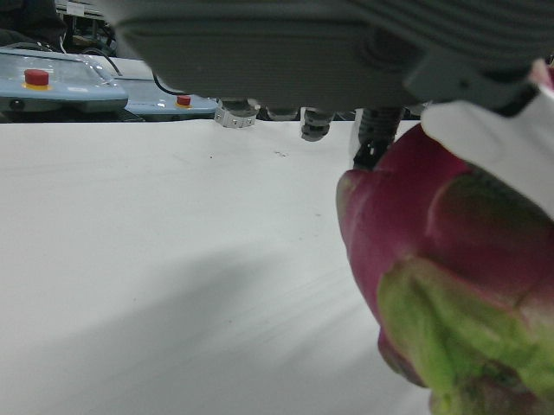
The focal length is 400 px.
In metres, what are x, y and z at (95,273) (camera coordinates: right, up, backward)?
(-0.135, -0.050, -0.296)

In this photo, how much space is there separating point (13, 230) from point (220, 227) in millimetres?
171

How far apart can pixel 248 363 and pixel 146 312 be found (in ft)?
0.260

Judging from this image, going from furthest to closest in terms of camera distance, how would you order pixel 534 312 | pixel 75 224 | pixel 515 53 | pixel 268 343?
pixel 75 224 > pixel 268 343 > pixel 534 312 > pixel 515 53

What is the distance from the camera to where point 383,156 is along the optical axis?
13.0cm

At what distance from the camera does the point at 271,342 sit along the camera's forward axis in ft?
0.933

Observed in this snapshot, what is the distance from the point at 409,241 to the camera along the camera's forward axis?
108mm

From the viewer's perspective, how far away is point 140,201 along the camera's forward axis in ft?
1.301

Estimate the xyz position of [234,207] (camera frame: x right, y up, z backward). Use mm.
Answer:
(-48, -2, -436)

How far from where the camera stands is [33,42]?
105.6cm

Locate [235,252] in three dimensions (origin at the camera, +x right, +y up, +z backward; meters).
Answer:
(-0.039, -0.043, -0.366)

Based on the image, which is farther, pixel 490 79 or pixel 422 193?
pixel 422 193

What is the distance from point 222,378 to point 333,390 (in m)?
0.074

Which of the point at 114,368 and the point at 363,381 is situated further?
the point at 363,381

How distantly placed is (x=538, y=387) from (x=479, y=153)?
0.055 meters

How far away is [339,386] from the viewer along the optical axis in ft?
0.881

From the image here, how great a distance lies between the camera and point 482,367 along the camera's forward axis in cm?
9.3

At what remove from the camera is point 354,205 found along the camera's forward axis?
133 mm

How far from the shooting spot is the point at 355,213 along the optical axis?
131 millimetres

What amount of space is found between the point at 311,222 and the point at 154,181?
17.8 centimetres

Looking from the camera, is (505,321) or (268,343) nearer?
(505,321)

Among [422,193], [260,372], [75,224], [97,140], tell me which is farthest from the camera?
[97,140]

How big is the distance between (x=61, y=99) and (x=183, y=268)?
360 mm
